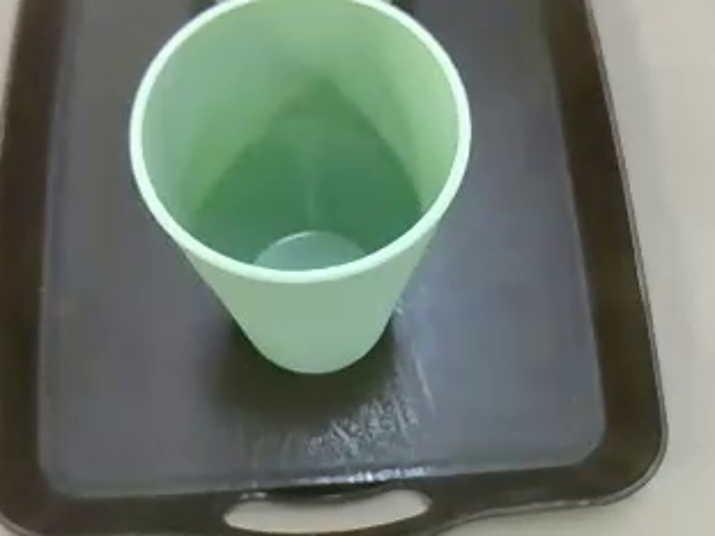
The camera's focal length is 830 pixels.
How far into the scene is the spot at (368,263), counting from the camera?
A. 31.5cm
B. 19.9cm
B. 19.9cm
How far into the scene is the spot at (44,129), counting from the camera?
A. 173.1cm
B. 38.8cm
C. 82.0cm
B. 38.8cm
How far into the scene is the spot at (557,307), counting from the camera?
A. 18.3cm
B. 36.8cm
B. 36.8cm
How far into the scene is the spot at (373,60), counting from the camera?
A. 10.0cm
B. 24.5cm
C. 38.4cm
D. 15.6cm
B. 24.5cm
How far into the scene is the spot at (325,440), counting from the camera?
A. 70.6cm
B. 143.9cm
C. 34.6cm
C. 34.6cm
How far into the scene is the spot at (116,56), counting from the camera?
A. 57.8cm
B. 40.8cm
B. 40.8cm
